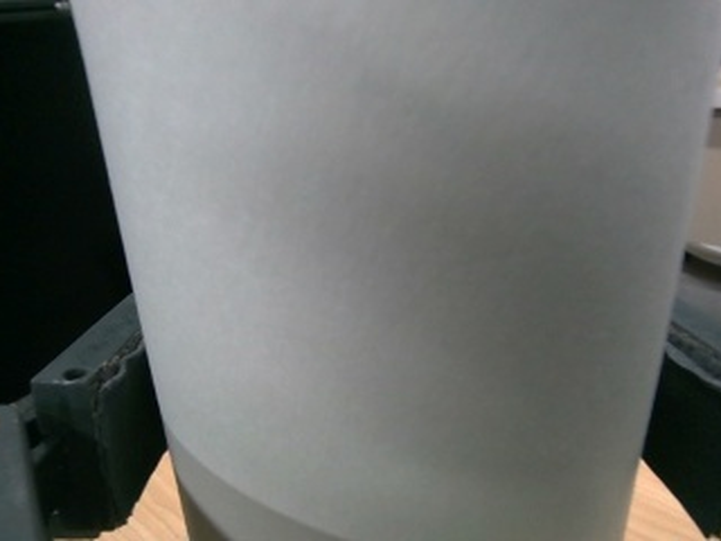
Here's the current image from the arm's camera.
**Need depth of the surface at <116, 395> from the camera.**
About 6.6 cm

**Estimate depth: the surface at <1, 179>.**
About 102.3 cm

**Compute the depth of the surface at <37, 152> in camera coordinates.**
About 105.4 cm

**What's the distance between the surface at <708, 309> and the surface at <66, 136>?**
About 190.8 cm

**distance from camera to the surface at <708, 309>?**
About 159.3 cm

**Need depth of the surface at <291, 181> from the camera.**
About 4.5 cm

**Is the surface at <708, 515> nearer to the point the photo was taken from than the surface at <66, 136>? True or false?**
True

